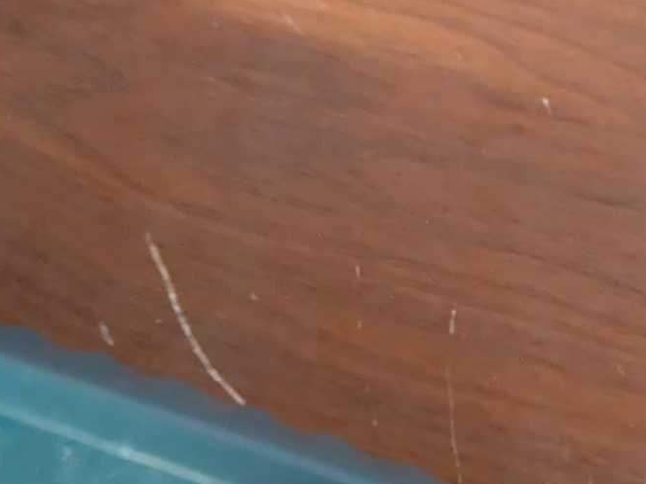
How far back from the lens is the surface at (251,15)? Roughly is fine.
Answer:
6in
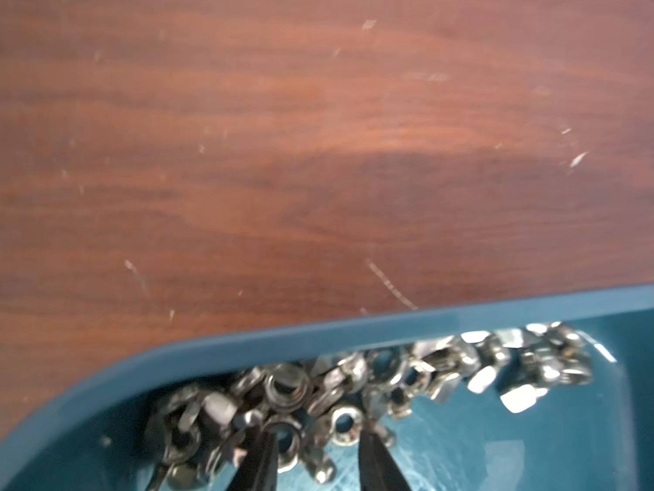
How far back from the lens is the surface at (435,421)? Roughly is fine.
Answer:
5in
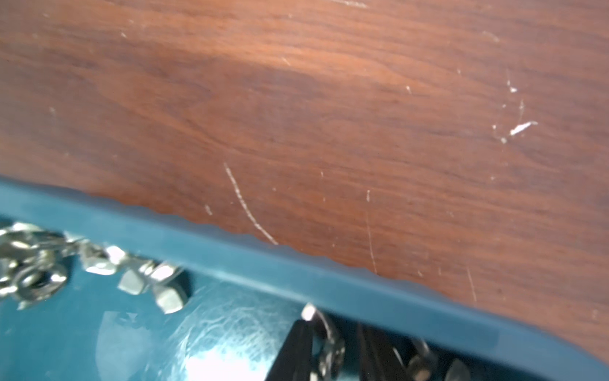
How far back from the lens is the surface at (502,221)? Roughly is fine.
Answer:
4in
